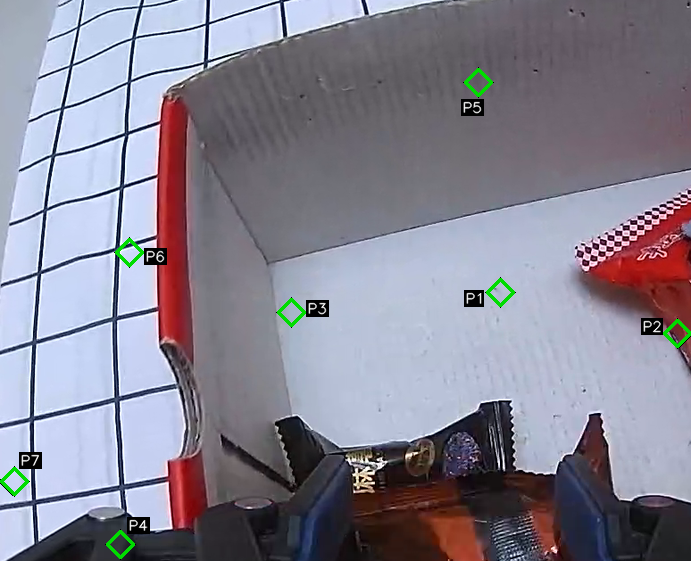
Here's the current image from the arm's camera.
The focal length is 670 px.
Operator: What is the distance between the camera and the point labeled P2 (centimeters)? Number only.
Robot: 22.6
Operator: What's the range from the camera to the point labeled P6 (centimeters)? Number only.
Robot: 31.3
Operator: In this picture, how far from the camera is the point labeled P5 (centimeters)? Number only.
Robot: 21.9
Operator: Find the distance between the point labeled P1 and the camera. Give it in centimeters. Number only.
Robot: 26.1
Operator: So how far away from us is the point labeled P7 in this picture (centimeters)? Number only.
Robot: 26.9
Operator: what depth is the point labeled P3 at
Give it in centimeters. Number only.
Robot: 27.6
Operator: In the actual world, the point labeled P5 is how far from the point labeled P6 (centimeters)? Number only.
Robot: 18.4
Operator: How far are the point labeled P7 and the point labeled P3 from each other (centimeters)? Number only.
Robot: 15.1
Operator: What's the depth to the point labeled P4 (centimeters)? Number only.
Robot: 8.8
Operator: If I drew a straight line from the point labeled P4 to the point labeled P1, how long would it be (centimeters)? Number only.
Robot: 20.0
